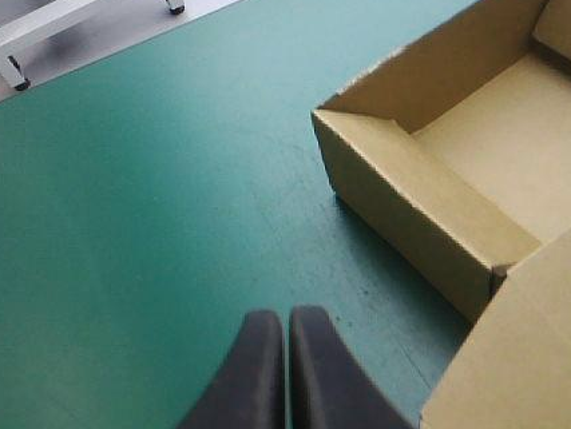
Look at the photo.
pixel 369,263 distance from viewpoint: 51cm.
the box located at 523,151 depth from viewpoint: 54cm.
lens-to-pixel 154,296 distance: 53cm.
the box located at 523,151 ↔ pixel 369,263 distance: 16cm.
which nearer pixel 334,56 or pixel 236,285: Pixel 236,285.
